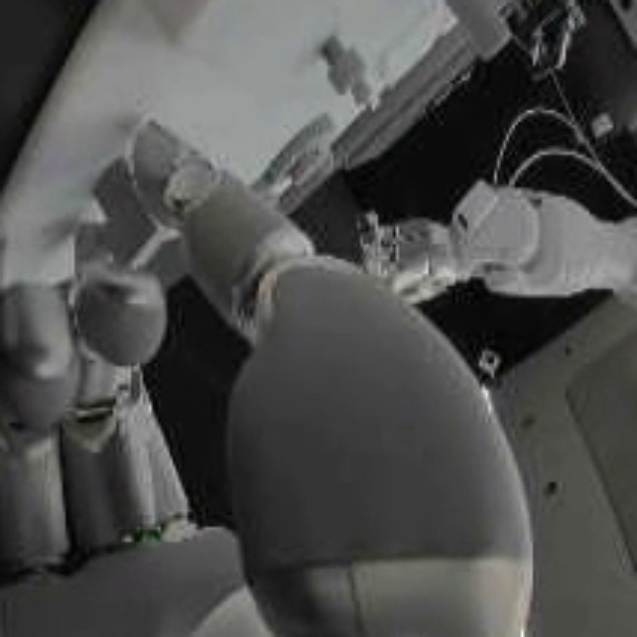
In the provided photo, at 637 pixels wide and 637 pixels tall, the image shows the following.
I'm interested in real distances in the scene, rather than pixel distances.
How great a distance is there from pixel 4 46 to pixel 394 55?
260mm

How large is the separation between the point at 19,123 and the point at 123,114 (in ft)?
0.099

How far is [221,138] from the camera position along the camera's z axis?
0.553 feet

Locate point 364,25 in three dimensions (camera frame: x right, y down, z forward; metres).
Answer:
(0.023, -0.092, 0.147)

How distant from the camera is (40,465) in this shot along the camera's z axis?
79 mm

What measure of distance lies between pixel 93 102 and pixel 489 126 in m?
2.879

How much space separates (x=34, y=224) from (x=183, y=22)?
0.241 ft

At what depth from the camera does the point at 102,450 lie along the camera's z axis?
90mm

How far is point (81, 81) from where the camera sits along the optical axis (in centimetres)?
7.2

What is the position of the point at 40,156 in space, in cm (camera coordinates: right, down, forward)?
(-6.7, -3.3, 7.9)

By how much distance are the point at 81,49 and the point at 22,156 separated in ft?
0.098

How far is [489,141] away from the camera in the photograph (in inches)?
100.25

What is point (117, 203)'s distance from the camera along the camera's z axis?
111mm

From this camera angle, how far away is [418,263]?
47.7 centimetres

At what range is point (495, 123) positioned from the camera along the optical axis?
2.490m

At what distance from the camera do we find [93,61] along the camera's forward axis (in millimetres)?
70

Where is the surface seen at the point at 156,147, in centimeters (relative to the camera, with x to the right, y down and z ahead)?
(-4.3, -3.8, 10.0)
